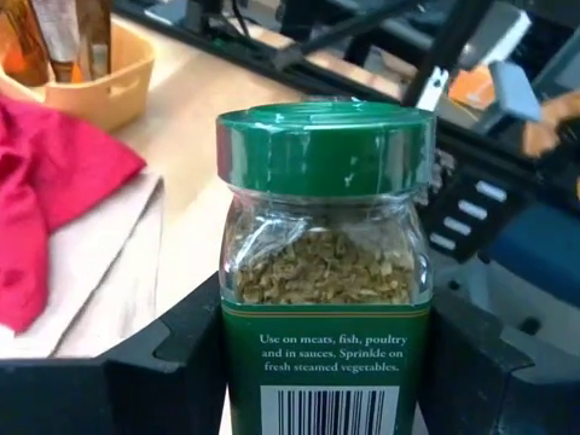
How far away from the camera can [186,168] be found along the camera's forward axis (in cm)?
43.7

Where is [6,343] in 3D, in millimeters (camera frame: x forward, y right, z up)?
(257, -197, -88)

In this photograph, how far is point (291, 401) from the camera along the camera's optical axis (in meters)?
0.079

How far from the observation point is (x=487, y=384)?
0.204 feet

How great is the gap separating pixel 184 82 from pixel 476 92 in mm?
2872

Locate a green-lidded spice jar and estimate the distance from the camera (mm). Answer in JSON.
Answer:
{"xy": [324, 259], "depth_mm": 72}

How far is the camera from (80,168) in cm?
35.4

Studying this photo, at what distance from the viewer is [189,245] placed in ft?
1.205

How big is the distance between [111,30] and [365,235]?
1.606ft

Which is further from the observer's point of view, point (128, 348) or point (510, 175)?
point (510, 175)

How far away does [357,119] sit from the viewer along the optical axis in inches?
2.79

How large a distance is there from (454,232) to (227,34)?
1.686ft

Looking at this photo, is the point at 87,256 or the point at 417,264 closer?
the point at 417,264

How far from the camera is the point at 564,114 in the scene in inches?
45.44

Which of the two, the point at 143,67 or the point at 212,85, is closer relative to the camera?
the point at 143,67

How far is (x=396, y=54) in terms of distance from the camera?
80.6 centimetres

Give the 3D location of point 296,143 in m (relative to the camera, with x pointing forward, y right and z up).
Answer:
(0.064, 0.001, 0.012)

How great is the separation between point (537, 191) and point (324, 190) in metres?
0.659
